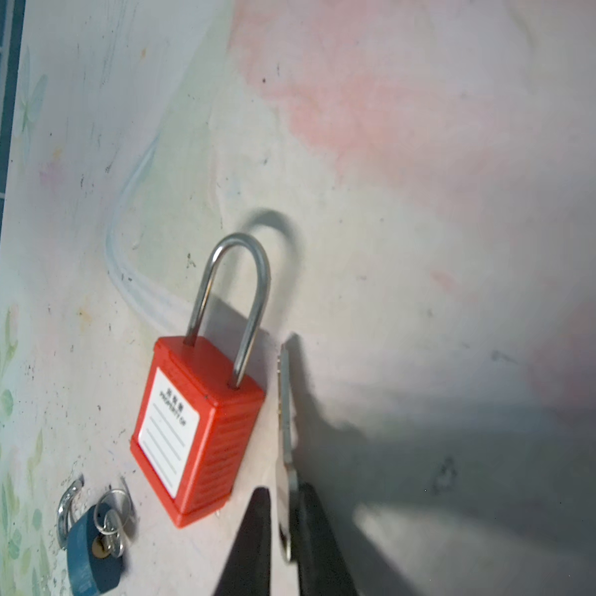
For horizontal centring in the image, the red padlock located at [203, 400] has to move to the right.
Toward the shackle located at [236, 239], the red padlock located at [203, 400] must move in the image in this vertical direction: up.
